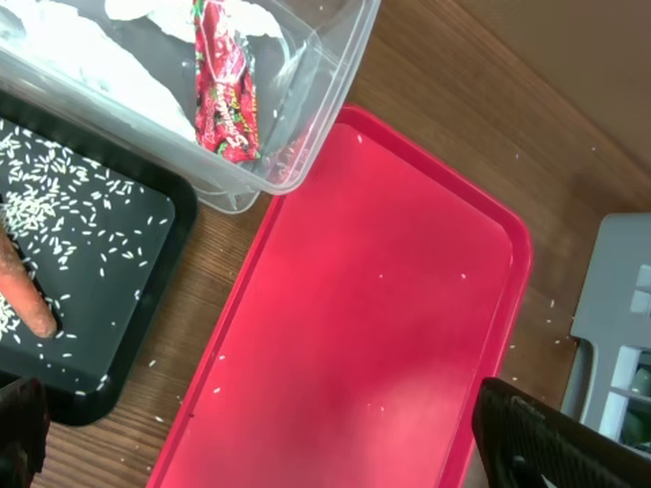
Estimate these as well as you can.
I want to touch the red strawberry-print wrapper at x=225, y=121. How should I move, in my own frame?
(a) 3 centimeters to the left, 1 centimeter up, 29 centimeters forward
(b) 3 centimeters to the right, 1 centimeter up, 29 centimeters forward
a
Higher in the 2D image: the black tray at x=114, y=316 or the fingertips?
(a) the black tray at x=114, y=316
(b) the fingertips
a
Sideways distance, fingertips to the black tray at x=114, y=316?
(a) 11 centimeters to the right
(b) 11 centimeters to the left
b
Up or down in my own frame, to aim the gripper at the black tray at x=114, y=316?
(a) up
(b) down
b
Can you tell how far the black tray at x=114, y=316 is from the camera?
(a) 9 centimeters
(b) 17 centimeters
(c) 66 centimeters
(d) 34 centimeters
d
